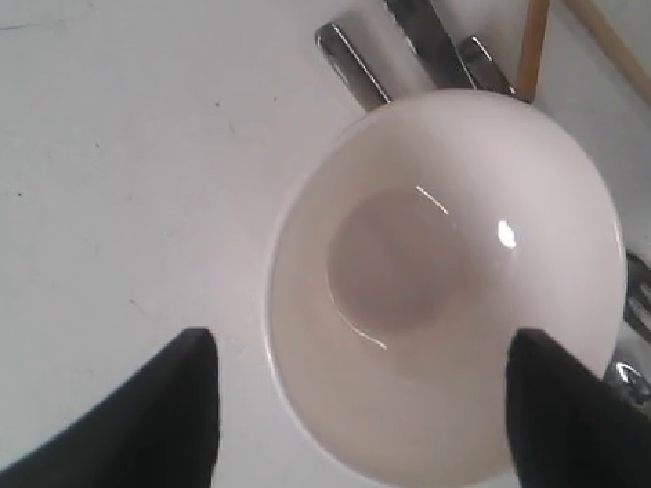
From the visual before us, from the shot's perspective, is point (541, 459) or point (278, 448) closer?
point (541, 459)

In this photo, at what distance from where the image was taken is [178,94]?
0.697 feet

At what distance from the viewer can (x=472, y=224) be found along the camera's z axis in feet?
0.815

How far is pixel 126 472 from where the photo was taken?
8.0 centimetres

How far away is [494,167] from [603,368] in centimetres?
7.5

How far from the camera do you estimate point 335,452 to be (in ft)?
0.597

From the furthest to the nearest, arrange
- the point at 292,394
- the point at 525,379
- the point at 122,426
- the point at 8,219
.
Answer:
1. the point at 8,219
2. the point at 292,394
3. the point at 525,379
4. the point at 122,426

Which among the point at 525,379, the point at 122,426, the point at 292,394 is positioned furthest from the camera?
the point at 292,394

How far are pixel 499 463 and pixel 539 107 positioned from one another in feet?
0.423

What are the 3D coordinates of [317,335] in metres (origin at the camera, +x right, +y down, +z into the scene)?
(-0.003, 0.031, 0.236)

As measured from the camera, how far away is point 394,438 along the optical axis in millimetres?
206

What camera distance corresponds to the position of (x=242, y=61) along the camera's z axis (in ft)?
0.711

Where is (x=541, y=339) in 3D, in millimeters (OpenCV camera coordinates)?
(35, 15, 111)

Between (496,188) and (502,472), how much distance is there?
0.096 m

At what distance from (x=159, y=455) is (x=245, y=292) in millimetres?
135

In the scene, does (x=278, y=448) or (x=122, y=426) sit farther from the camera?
(x=278, y=448)

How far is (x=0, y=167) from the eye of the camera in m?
0.201

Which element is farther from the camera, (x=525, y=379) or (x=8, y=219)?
(x=8, y=219)

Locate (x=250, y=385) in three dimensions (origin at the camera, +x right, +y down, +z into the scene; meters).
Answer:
(-0.025, 0.046, 0.231)

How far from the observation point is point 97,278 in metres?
0.212

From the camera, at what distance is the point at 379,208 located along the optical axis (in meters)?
0.237

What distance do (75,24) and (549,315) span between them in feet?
0.576

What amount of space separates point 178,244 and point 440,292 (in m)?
0.095
